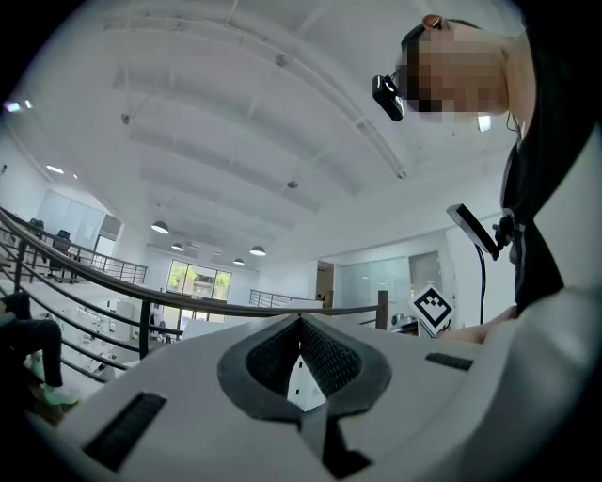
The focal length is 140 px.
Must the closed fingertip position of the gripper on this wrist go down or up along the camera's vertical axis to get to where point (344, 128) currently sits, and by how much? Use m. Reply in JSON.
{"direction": "up", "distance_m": 1.929}

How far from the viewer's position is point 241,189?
11.772 feet

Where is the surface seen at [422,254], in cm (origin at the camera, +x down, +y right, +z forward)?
(37.5, 345.9, 332.2)

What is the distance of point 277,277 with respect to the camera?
564.2 centimetres

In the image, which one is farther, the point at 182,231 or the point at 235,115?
the point at 182,231

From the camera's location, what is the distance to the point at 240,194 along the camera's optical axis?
3.758m

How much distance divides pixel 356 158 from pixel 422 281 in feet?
11.881

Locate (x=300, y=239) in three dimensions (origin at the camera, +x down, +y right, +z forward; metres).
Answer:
(-0.061, -0.023, 4.572)

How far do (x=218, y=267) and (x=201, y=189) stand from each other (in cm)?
351.3

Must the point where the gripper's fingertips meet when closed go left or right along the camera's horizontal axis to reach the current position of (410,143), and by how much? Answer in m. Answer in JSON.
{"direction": "right", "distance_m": 1.804}

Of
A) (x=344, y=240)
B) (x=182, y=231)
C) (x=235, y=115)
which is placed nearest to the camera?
(x=235, y=115)

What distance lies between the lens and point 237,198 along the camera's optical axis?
3881mm

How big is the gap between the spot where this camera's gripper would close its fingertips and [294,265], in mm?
4990

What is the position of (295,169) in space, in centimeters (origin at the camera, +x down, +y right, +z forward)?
(-159.5, -12.0, 296.7)

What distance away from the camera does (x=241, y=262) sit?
5888 mm

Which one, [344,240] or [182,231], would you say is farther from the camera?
[182,231]

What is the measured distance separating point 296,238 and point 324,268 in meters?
1.630

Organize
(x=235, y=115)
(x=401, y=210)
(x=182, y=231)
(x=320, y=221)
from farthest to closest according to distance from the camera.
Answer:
1. (x=182, y=231)
2. (x=320, y=221)
3. (x=401, y=210)
4. (x=235, y=115)

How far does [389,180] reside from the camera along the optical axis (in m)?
2.648

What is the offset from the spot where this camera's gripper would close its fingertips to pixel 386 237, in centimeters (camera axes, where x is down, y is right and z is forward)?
(-12.6, 162.0, 238.5)

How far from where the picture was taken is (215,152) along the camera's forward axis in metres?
2.502

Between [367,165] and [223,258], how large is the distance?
6251 millimetres

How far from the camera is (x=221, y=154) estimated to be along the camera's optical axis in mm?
2572

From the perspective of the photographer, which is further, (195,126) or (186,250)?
(186,250)

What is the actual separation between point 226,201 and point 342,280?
477.4 cm

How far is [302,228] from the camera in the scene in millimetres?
4638

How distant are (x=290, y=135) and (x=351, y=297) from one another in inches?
195.61
